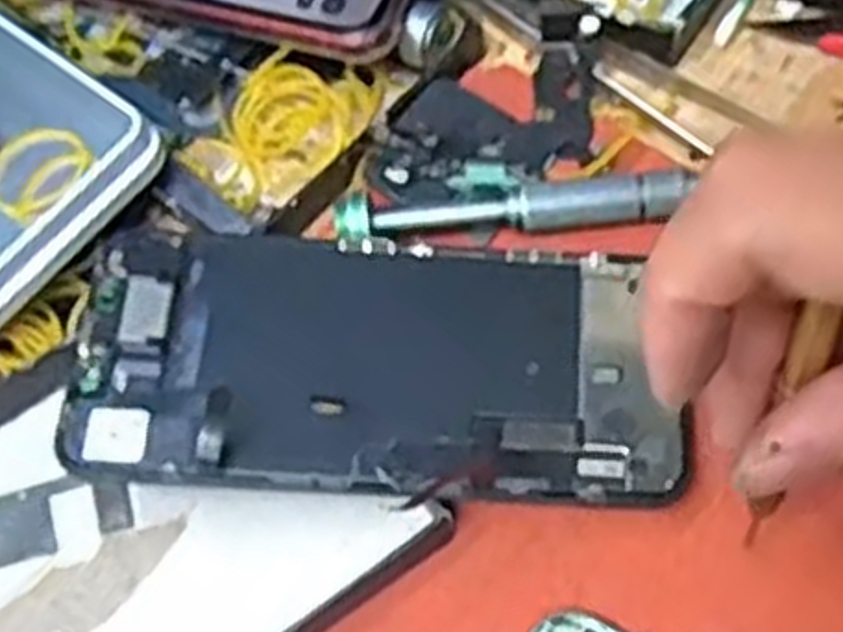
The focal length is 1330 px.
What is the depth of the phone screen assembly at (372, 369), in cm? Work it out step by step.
Opposite edges: (70, 380), (689, 423)
True span ≈ 15.0 cm
Span in pixels = √((689 - 70)² + (423 - 380)²) = 620 px
Distance = focal length · true span / span in pixels = 1330 · 15.0 / 620 = 32.2 cm
